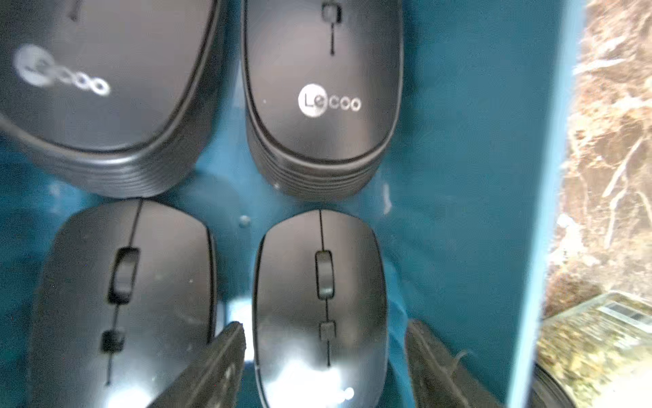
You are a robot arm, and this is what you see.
Question: you're the gripper. is the matte black oval mouse at (322,51) less than 0.2 metres from your fingertips? (Y/N)
Answer: Y

